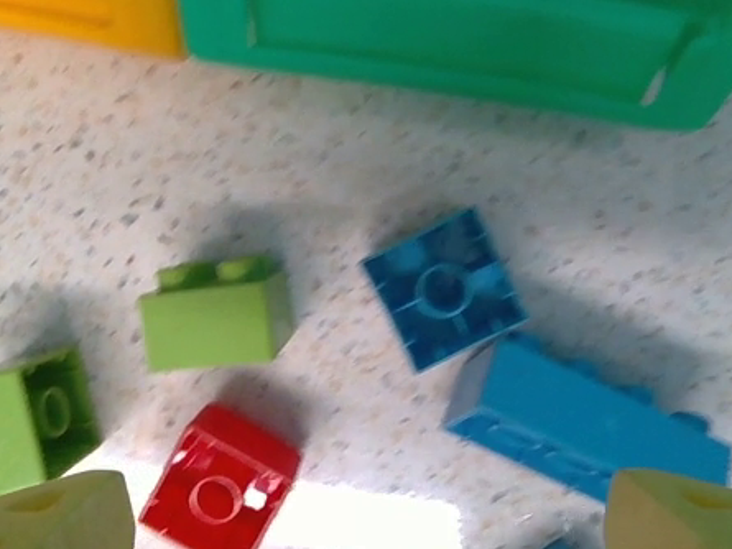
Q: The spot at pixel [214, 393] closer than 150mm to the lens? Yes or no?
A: No
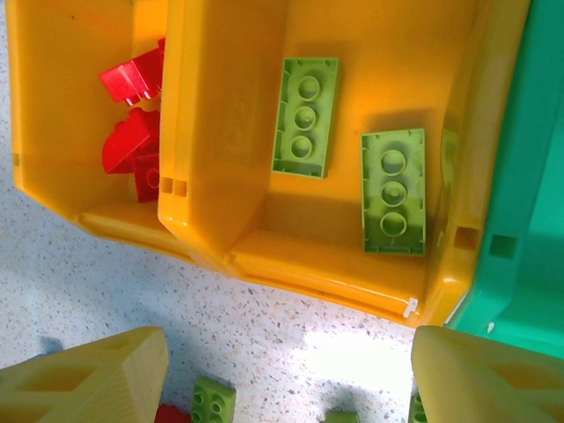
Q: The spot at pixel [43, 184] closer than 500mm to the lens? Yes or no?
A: Yes
